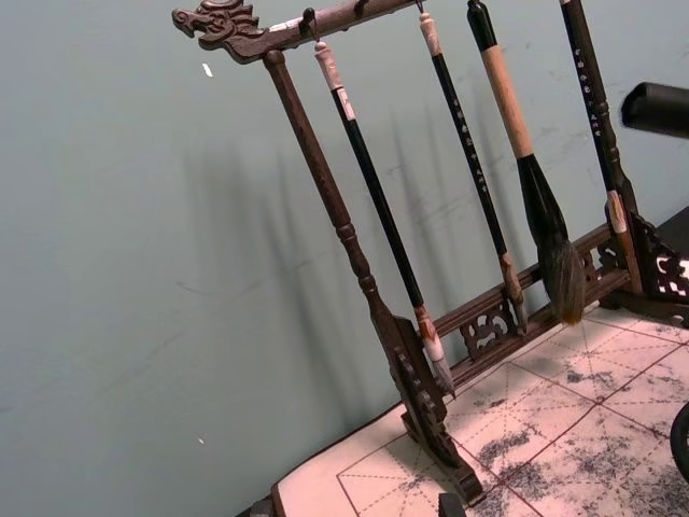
**Depth reading at pixel (176, 156)?
(a) 335 mm (b) 585 mm (c) 1788 mm (d) 1023 mm**
a

**In this picture, how far from the camera is pixel (242, 303)?
(a) 256 mm (b) 369 mm**
b

**For this image, determine the depth of pixel (384, 183).
(a) 700 mm (b) 396 mm (c) 1239 mm**
b

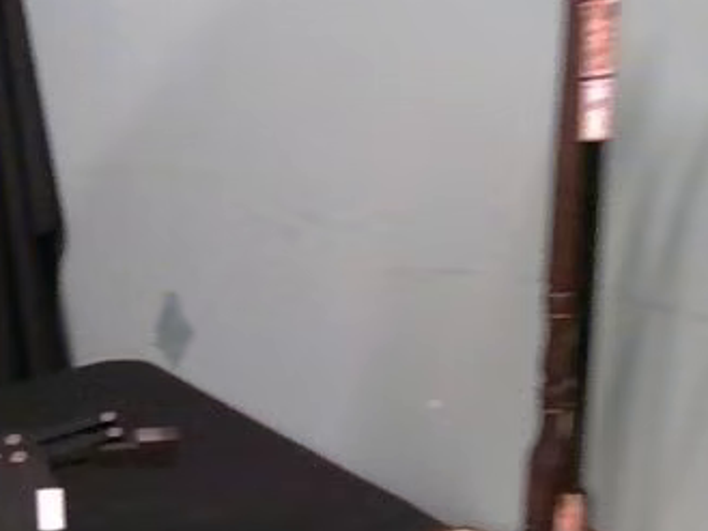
**Depth reading at pixel (388, 398)?
(a) 2140 mm (b) 1121 mm (c) 587 mm**
c

**In this picture, how far from the camera is pixel (405, 74)?
(a) 2393 mm (b) 1120 mm (c) 524 mm**
c

**For this image, determine the depth of pixel (186, 372).
(a) 1415 mm (b) 790 mm**
b

